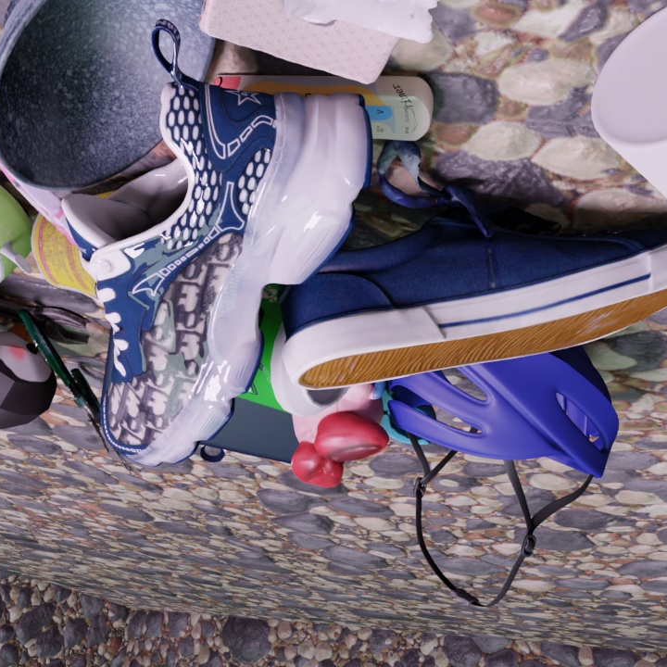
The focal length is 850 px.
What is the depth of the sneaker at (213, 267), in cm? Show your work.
Edges: (337, 95), (142, 465)
True size across the view ≈ 23.6 cm
Apparent size = √((337 − 142)² + (465 − 95)²) = 418 px
Distance = focal length × true size / apparent size = 850 × 23.6 / 418 = 48.0 cm
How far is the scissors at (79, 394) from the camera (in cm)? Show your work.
Edges: (19, 309), (130, 467)
True size across the view ≈ 19.5 cm
Apparent size = √((130 − 19)² + (467 − 309)²) = 193 px
Distance = focal length × true size / apparent size = 850 × 19.5 / 193 = 85.9 cm
